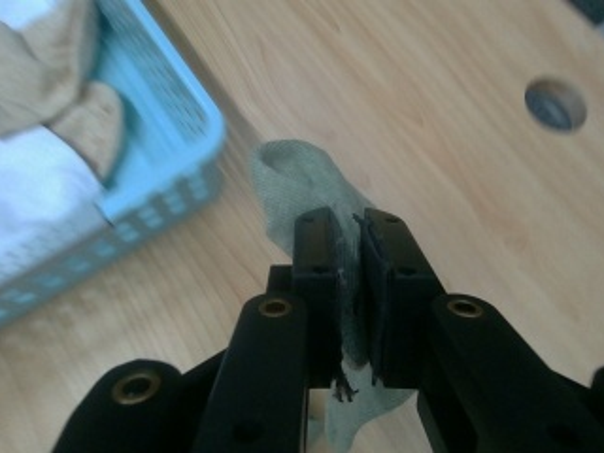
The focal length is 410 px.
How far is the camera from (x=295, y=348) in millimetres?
64

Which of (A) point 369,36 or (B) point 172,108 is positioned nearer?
(B) point 172,108

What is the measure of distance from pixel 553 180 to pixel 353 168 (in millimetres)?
145

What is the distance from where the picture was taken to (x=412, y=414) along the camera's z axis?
0.754 ft

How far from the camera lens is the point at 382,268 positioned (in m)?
0.08

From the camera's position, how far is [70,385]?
0.22 metres

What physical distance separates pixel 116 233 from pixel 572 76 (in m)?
0.35

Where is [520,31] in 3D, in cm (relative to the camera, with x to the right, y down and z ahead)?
(17.8, -16.0, 33.2)

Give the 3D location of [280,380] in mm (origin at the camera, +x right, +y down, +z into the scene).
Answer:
(-3, 21, 57)

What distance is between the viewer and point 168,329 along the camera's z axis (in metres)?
0.23

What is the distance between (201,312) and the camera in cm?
23.7

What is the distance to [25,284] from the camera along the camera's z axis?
0.20 metres

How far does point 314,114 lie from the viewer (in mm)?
286

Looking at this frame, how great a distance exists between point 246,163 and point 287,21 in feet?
0.41

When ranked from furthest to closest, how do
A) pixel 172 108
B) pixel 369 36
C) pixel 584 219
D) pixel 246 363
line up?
1. pixel 369 36
2. pixel 584 219
3. pixel 172 108
4. pixel 246 363

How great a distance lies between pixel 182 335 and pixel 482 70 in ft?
0.94

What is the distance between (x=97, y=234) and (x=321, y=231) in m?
0.12

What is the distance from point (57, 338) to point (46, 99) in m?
0.15

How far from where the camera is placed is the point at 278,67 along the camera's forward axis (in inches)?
11.66

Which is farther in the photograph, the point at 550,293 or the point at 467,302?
the point at 550,293

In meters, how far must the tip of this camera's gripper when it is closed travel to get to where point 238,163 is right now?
0.17

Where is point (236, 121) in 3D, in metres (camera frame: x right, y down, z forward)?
(-0.044, -0.071, 0.279)

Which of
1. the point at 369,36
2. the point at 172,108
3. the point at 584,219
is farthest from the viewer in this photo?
the point at 369,36

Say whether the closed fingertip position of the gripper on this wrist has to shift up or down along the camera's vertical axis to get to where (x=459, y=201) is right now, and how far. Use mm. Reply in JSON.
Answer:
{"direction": "up", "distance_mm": 26}

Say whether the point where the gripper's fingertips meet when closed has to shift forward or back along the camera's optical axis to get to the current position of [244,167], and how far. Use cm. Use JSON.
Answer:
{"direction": "forward", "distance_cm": 15.6}

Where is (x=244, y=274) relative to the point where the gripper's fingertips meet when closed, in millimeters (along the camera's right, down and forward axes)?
(-44, 20, 134)

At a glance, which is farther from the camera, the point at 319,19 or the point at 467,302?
the point at 319,19
